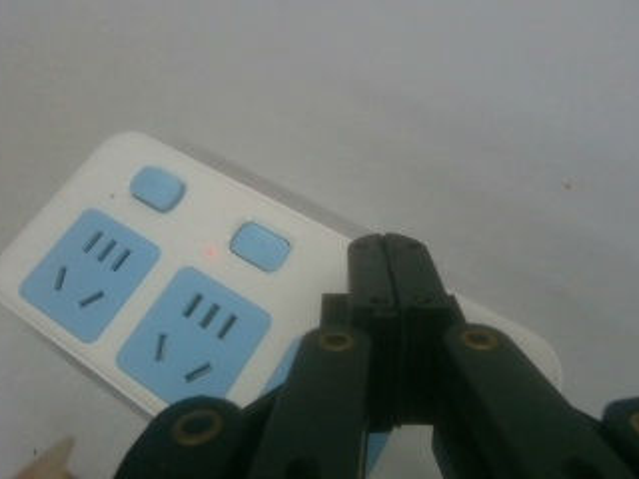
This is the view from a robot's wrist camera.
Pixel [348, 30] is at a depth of 0.203 meters.
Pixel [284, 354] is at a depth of 0.120 meters.
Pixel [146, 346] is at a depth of 0.126 meters.
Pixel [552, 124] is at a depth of 0.171 meters.
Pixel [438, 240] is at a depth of 0.159 meters.
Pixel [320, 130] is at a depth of 0.183 meters.
